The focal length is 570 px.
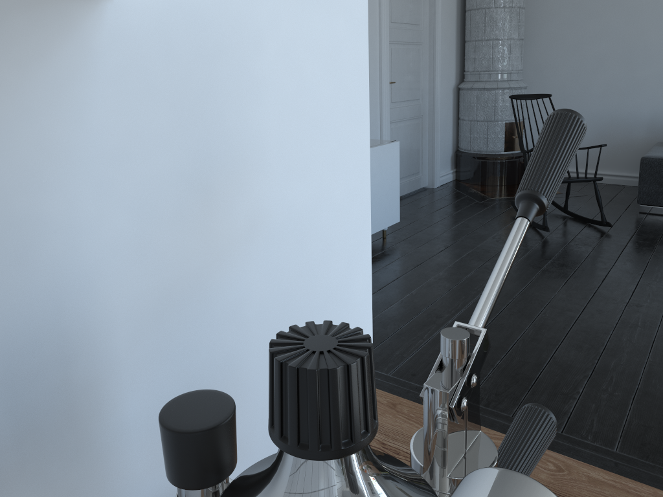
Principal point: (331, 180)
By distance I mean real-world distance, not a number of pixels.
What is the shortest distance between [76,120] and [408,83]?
17.3 feet

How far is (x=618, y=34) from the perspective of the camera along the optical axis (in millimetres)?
5683

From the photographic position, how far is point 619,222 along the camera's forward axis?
14.9ft

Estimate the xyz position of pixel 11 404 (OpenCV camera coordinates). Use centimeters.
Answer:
(-20, 14, 36)

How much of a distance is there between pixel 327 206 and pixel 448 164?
580cm

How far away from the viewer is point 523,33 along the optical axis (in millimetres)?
5940

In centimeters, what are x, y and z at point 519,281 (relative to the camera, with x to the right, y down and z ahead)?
(111, 60, 338)

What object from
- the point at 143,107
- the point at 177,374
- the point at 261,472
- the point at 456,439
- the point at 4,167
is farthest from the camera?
the point at 177,374

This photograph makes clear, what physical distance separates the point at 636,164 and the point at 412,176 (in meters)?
2.29

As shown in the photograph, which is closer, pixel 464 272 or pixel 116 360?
pixel 116 360

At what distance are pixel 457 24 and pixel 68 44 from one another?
6.16 meters

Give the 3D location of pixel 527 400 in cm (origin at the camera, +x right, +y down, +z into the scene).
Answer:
(75, 85, 219)

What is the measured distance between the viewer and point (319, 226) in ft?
1.97

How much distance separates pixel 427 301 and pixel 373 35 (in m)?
2.53

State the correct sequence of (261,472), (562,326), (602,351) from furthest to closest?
(562,326) > (602,351) > (261,472)

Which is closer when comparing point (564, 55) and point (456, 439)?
point (456, 439)

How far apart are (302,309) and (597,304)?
2887 millimetres

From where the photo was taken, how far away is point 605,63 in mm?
5794

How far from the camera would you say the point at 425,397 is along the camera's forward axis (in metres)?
0.25

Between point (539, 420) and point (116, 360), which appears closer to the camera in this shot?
point (539, 420)

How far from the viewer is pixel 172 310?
45 cm

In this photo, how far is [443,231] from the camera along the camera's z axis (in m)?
4.44

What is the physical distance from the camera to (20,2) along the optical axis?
0.34 m
